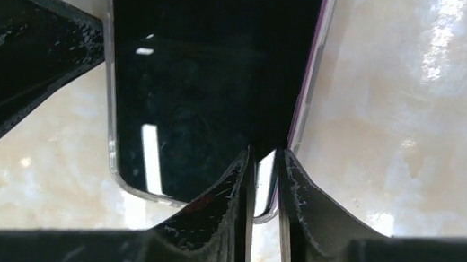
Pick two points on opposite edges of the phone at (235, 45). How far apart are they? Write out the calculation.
Physical size: about 7.5 cm
Opposite edges: (106, 45), (316, 45)
Size in pixels = 316 - 106 = 210 px
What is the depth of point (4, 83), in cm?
11.2
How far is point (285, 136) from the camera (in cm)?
14.4
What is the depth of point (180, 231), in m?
0.074
